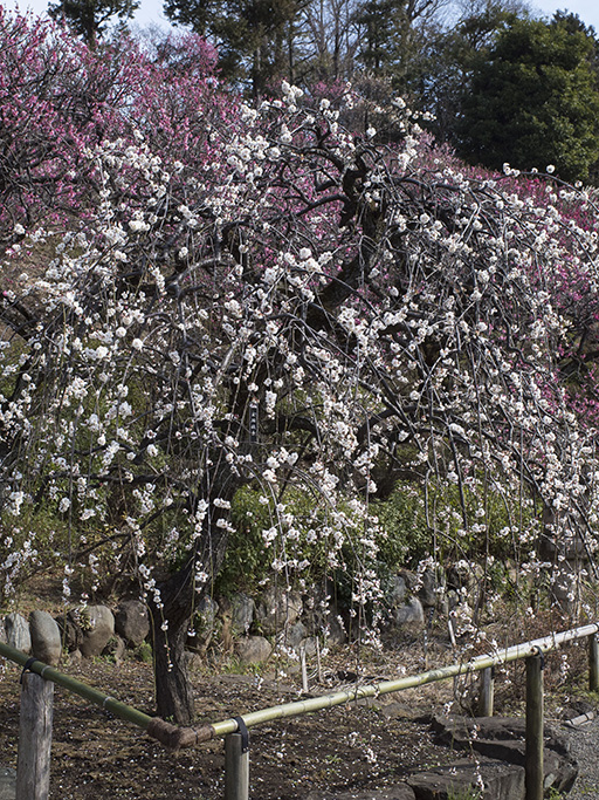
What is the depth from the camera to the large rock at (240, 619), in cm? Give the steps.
Edge pixels: (239, 592), (235, 637)
Actual size across the view ≈ 34.3 cm
Size in pixels = sqrt((239 - 235)^2 + (637 - 592)^2) = 45 px
Focal length ≈ 860 px
Depth = focal length * actual size / size in pixels = 860 * 34.3 / 45 = 655.5 cm
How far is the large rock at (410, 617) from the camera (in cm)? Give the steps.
Edge pixels: (411, 598), (411, 636)
Actual size across the view ≈ 33.1 cm
Size in pixels = 636 - 598 = 38 px
Depth = focal length * actual size / size in pixels = 860 * 33.1 / 38 = 749.1 cm
